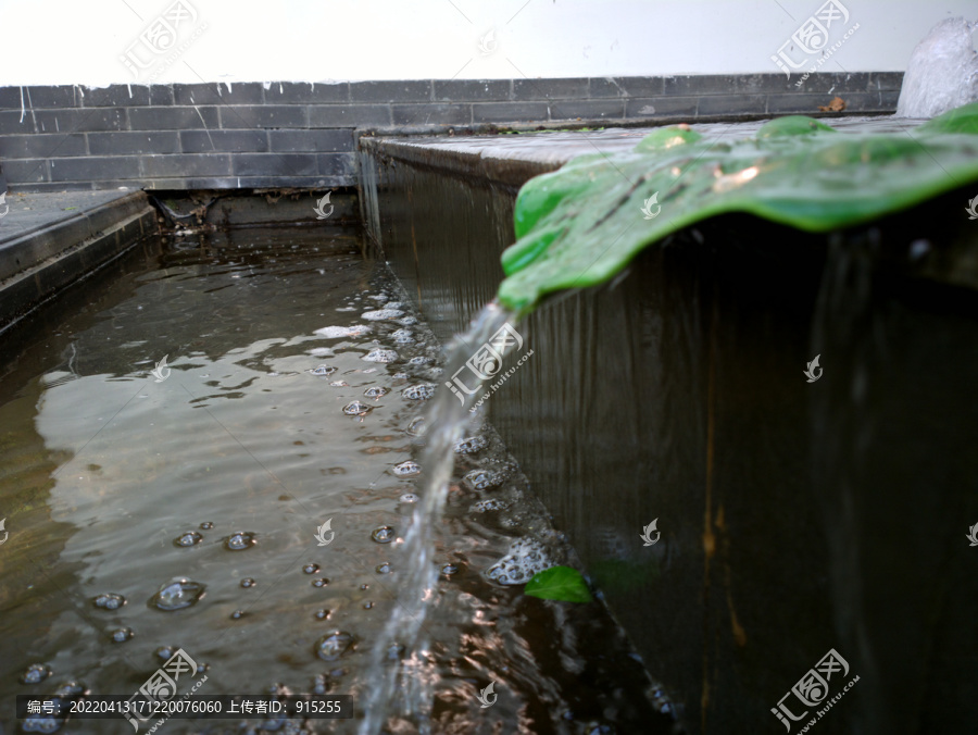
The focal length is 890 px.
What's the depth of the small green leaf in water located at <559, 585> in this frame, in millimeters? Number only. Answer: 672
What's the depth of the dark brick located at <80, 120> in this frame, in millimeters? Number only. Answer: 2473
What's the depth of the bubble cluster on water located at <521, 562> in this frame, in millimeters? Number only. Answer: 716
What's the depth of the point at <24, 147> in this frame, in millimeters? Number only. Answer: 2450
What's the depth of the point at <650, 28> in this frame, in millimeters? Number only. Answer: 2684
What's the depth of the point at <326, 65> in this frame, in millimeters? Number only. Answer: 2551
